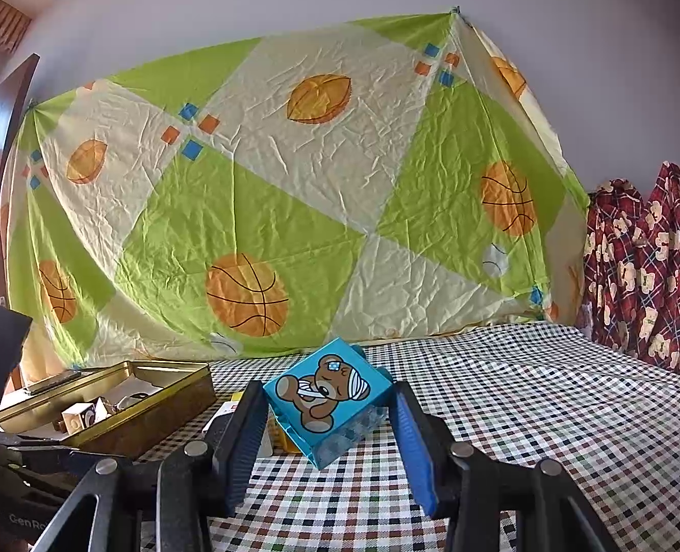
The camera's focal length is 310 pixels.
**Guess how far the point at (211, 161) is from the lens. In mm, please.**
546 millimeters

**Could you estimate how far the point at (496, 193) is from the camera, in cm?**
56.3 centimeters

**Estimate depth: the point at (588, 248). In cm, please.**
57.4 centimeters

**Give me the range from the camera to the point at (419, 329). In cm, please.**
56.4 centimeters

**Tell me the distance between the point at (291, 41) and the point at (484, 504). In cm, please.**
78.2 centimeters

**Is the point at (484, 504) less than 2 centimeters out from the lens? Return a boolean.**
false

